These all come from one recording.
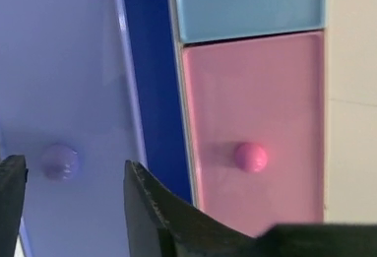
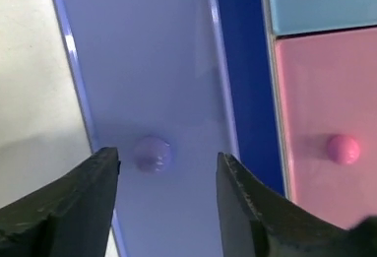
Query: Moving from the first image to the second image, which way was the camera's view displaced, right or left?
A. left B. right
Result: A
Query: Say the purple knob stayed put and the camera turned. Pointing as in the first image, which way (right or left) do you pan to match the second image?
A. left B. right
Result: A
